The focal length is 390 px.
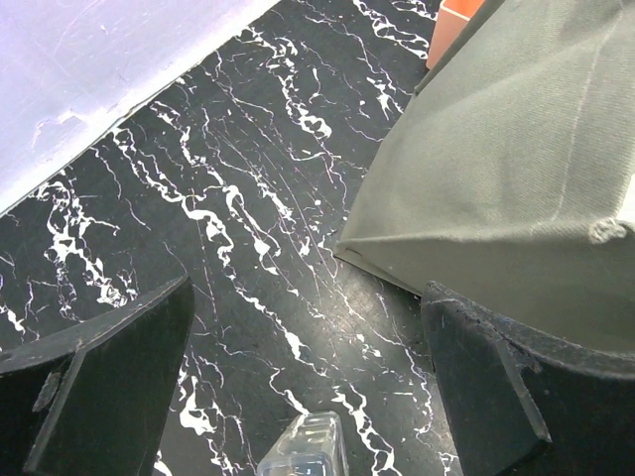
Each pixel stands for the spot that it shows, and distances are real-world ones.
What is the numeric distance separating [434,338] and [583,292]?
0.239 feet

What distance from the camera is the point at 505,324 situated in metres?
0.097

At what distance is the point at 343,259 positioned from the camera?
1.349ft

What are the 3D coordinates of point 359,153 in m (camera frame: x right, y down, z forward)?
(0.057, -0.100, 0.448)

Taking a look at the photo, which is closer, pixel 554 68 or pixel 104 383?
pixel 104 383

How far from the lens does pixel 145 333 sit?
0.109 metres

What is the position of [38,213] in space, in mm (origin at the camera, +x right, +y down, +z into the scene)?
(-335, -33, 475)

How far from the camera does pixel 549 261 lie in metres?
0.157

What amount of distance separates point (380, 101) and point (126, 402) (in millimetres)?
438

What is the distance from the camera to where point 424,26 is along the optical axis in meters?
0.484

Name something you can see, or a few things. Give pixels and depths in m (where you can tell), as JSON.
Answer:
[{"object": "clear bottle", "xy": [309, 449]}, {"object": "bag", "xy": [516, 169], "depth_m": 0.175}]

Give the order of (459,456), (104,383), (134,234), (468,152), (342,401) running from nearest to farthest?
(104,383)
(459,456)
(468,152)
(342,401)
(134,234)

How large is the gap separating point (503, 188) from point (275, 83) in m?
0.375

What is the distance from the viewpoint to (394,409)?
0.373 meters

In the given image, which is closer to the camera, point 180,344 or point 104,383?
point 104,383

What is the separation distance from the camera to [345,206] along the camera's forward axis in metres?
0.432

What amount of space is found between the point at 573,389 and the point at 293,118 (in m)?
0.447

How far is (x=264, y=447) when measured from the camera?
0.377 m
